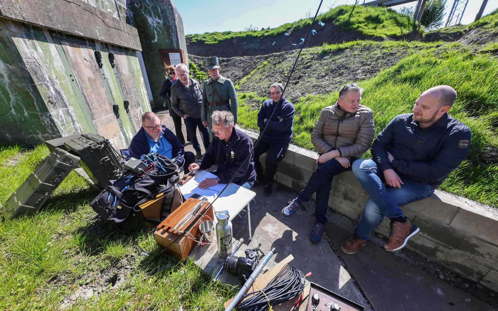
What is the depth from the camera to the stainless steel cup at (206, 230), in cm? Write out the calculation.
Edge pixels: (207, 220), (207, 242)
Physical span across the view ≈ 24.5 cm
Span in pixels = 242 - 220 = 22 px
Focal length ≈ 180 px
Depth = focal length * physical span / span in pixels = 180 * 24.5 / 22 = 200.5 cm
